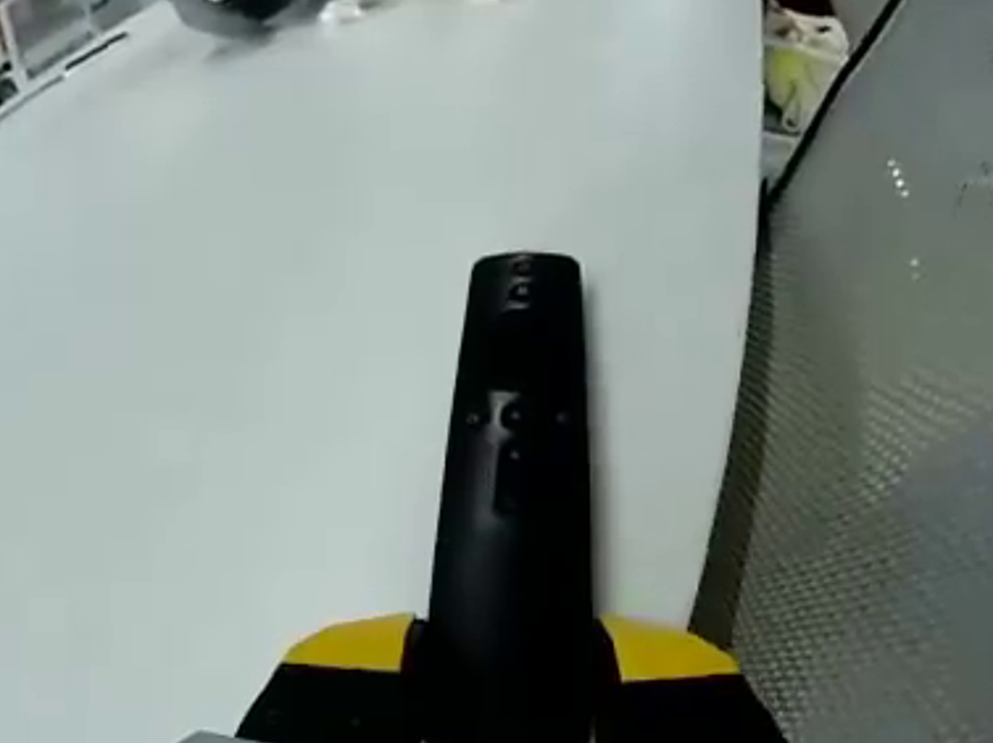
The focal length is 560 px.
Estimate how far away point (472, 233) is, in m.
0.217
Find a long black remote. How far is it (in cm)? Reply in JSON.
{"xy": [507, 644], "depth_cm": 9.8}
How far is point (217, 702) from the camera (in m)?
0.108
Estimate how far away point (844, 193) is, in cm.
17.5
